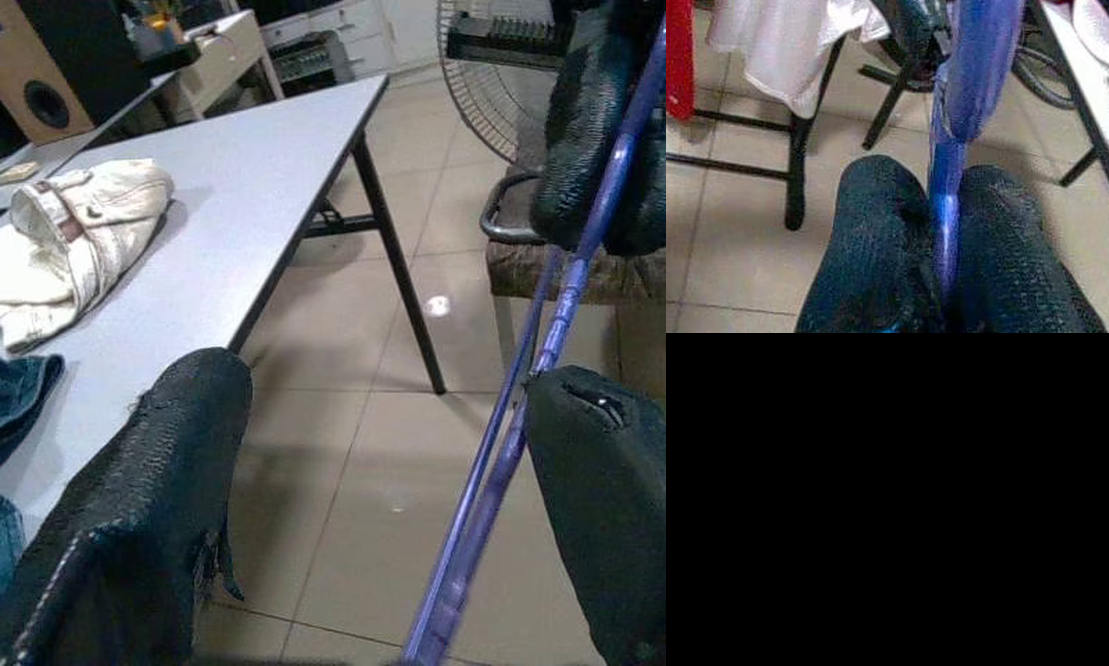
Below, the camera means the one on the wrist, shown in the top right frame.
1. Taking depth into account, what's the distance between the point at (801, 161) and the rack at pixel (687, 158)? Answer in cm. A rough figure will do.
21 cm.
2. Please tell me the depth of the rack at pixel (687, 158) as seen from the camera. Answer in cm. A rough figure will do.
107 cm.
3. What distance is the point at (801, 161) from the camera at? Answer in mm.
1113 mm.
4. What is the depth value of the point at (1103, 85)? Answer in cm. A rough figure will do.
54 cm.
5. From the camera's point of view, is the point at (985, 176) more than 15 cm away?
No.
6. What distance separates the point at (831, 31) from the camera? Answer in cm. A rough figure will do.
83 cm.
